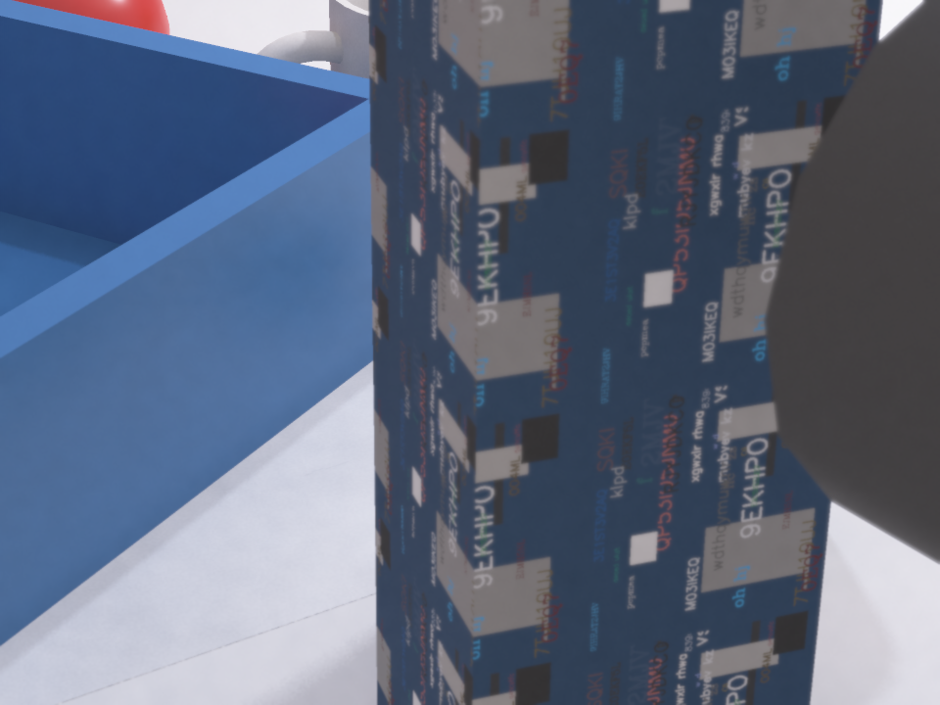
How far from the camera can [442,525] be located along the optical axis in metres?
0.432

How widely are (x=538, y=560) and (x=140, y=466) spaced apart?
176mm

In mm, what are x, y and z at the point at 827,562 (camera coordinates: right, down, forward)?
(93, 55, 567)

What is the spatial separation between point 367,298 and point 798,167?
268 mm

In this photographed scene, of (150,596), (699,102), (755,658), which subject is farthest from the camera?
(150,596)

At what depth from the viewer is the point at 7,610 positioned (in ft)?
1.736

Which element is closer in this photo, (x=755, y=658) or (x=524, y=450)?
(x=524, y=450)

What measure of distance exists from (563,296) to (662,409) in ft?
0.113

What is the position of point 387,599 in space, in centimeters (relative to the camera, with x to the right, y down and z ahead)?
(-1.8, 5.5, 48.4)

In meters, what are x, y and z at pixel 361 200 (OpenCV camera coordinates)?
(-0.031, -0.044, 0.632)

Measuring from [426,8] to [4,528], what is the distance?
19.5cm

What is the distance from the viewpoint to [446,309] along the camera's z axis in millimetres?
408

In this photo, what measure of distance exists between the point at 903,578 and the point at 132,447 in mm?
201

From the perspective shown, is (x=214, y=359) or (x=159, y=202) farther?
(x=159, y=202)

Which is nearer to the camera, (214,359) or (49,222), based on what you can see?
(214,359)

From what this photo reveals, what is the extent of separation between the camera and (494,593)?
0.419m

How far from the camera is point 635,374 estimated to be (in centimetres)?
40.7

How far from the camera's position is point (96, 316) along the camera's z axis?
1.745 feet

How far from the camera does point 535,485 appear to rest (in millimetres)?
411

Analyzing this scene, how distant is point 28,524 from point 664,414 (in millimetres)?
187

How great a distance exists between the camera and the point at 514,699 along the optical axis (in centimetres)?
43.3

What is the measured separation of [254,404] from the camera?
1.992ft

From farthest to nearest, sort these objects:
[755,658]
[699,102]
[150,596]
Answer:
1. [150,596]
2. [755,658]
3. [699,102]
